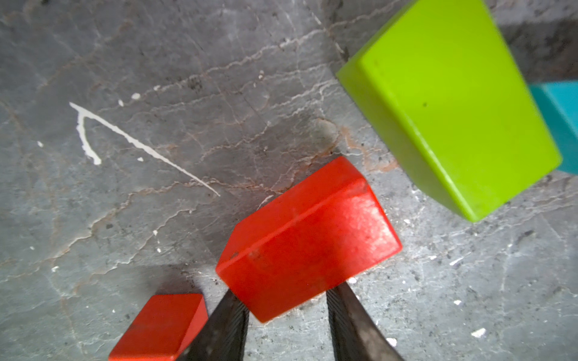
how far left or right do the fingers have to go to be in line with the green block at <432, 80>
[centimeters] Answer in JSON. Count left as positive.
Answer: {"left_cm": -3.7}
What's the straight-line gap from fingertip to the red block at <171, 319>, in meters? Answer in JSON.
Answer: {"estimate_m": 0.058}
